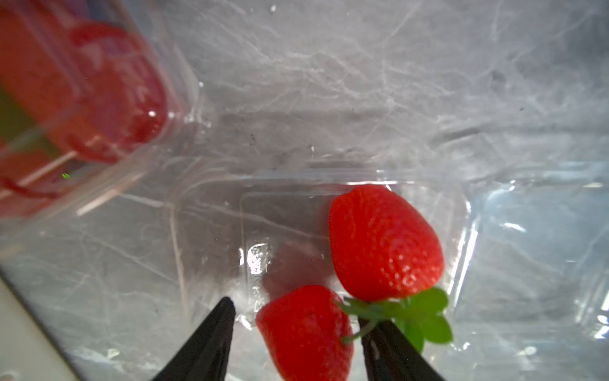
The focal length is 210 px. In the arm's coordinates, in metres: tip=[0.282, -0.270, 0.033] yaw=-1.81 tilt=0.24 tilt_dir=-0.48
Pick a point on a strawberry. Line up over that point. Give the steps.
Strawberry: pixel (303, 323)
Going straight down, the gripper lands at: (299, 308)
Offset right in the image ≈ 0.002 m
Offset up in the image ≈ -0.003 m
Image right, in the arm's axes = (cos(yaw), sin(yaw)) = (cos(-1.81), sin(-1.81)) = (-0.237, -0.972)
Image up, in the arm's axes = (-sin(yaw), cos(yaw)) = (0.972, -0.237)
Move = offset right × image right + offset up × image up = 0.002 × (-0.237, -0.972) + (-0.003) × (0.972, -0.237) = (-0.003, -0.001) m
New position = tip + move = (0.282, -0.270) + (-0.003, -0.001) = (0.279, -0.271) m
Length of the move = √((-0.003)² + (-0.001)²) = 0.003 m
Already lined up (within 0.02 m)? 0.003 < 0.02, so yes
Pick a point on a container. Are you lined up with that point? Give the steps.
Container: pixel (519, 224)
Going straight down, the gripper lands at: (299, 308)
Offset right in the image ≈ 0.114 m
Offset up in the image ≈ 0.028 m
Image right, in the arm's axes = (cos(yaw), sin(yaw)) = (cos(-1.81), sin(-1.81)) = (-0.237, -0.972)
Image up, in the arm's axes = (-sin(yaw), cos(yaw)) = (0.972, -0.237)
Move = offset right × image right + offset up × image up = 0.114 × (-0.237, -0.972) + 0.028 × (0.972, -0.237) = (0.000, -0.117) m
New position = tip + move = (0.282, -0.270) + (0.000, -0.117) = (0.282, -0.387) m
Length of the move = √(0.000² + (-0.117)²) = 0.117 m
Lined up (within 0.02 m)? 0.117 ≥ 0.02, so no
